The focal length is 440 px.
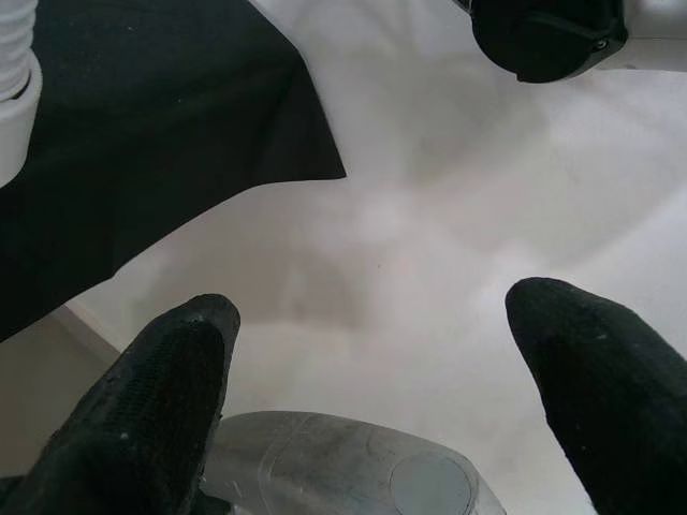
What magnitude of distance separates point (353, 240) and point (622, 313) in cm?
39.3

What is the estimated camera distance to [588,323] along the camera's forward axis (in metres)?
0.07

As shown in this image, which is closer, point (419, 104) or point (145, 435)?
point (145, 435)

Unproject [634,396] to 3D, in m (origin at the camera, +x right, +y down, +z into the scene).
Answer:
(0.042, 0.020, 0.063)

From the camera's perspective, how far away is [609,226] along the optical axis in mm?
327

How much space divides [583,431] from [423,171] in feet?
1.10

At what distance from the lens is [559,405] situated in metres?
0.08

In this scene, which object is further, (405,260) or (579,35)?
(405,260)

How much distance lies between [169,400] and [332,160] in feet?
1.20

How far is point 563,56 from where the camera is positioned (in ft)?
0.64

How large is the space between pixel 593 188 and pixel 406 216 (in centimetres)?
15.8

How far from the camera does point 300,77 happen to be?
37.9cm

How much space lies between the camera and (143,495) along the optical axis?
60 millimetres

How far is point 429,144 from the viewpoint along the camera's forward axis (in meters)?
0.38

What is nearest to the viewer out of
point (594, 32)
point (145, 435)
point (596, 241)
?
point (145, 435)

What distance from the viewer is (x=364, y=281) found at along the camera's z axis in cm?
47.6

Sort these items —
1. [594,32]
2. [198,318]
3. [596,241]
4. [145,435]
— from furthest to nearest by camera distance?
[596,241] → [594,32] → [198,318] → [145,435]

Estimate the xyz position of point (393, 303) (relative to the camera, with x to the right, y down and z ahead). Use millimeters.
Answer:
(50, 46, 465)

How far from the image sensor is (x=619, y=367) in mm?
67

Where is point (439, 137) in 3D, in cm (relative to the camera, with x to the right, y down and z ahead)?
(7.8, -10.3, 36.8)

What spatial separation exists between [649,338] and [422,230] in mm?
349

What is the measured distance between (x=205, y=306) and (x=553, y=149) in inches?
12.33

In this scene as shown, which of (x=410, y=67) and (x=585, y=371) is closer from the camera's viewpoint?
(x=585, y=371)
